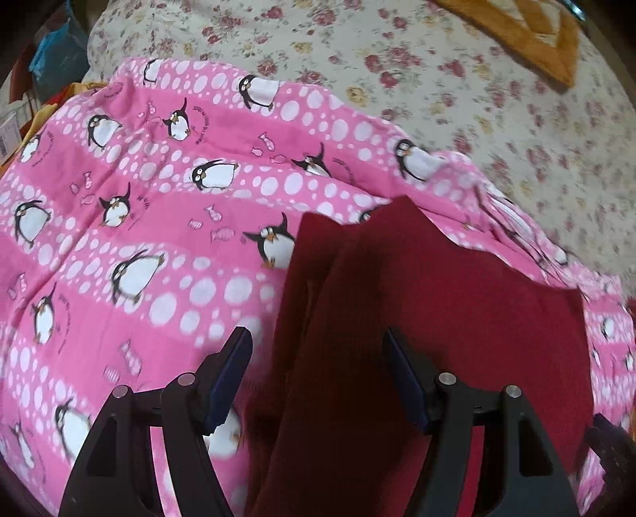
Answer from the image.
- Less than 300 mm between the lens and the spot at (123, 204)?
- Yes
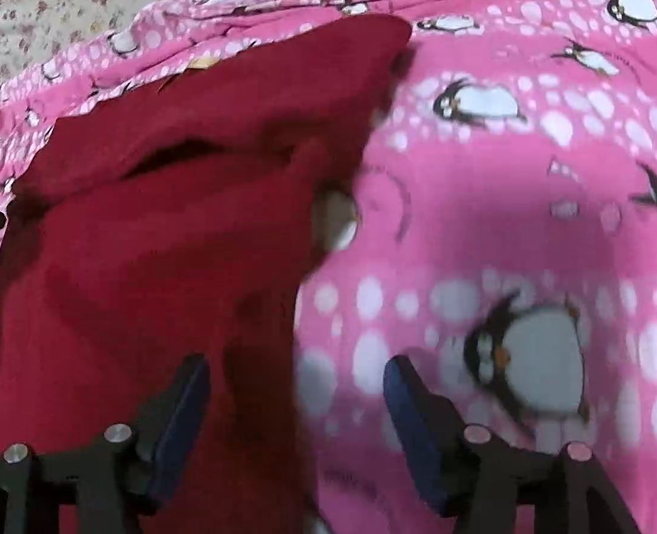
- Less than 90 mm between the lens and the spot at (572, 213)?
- No
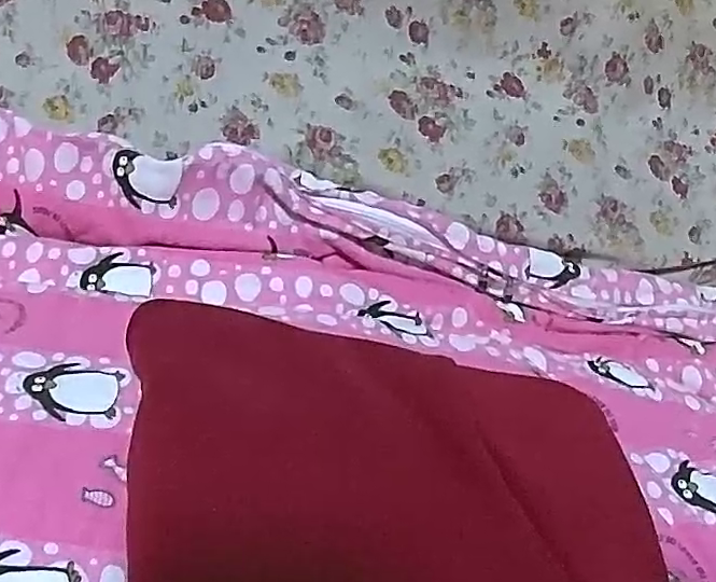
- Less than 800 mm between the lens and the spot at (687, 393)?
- Yes
